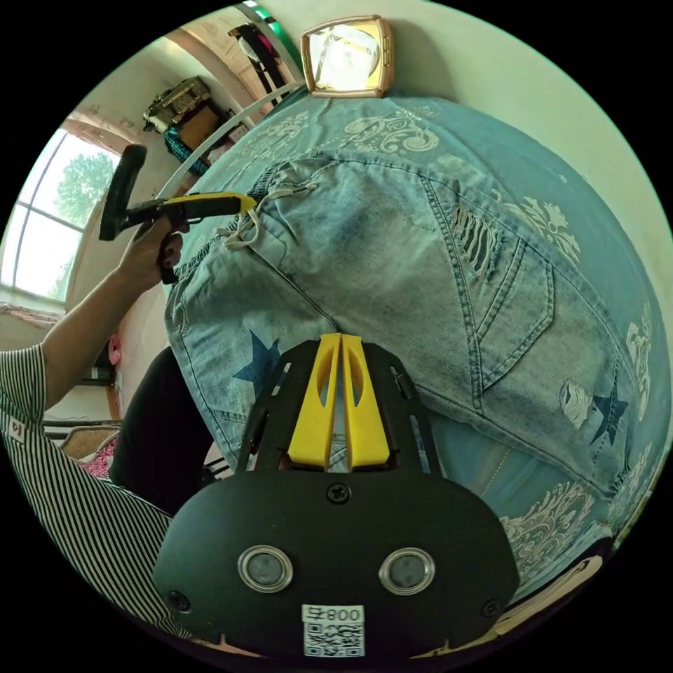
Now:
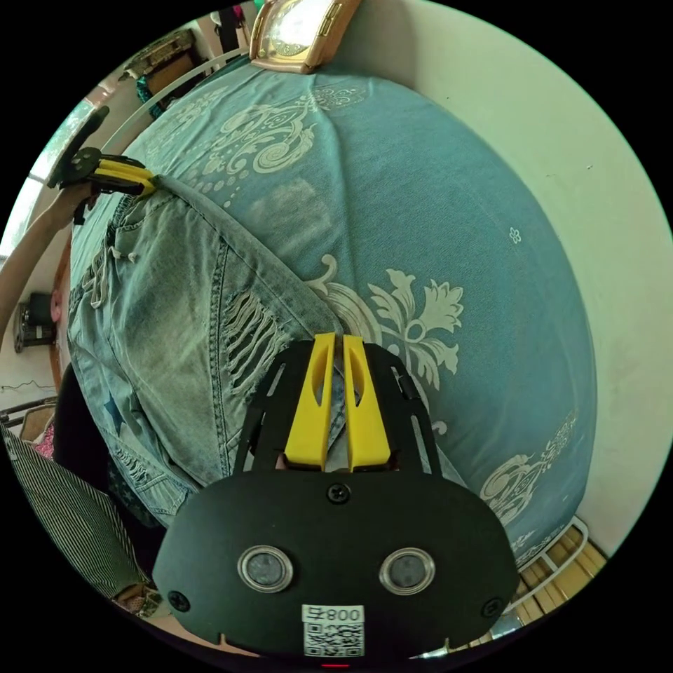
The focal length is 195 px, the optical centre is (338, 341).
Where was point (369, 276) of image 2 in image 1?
[519, 199]
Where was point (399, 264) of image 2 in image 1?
[528, 194]
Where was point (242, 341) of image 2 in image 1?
[472, 234]
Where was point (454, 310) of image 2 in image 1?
[562, 216]
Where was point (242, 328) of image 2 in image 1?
[467, 226]
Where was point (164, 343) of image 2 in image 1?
[387, 249]
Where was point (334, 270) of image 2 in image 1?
[502, 196]
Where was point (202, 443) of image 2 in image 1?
[448, 344]
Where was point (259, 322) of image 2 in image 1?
[477, 222]
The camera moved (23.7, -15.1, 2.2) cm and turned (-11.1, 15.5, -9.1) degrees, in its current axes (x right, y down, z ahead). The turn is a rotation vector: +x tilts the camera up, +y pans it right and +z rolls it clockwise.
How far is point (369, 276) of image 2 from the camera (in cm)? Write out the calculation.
In image 1: (519, 199)
Lens distortion: too large to triangulate
Depth ≈ 18.5 cm
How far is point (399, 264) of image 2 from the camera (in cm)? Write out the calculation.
In image 1: (528, 194)
Lens distortion: too large to triangulate
Depth ≈ 18.2 cm
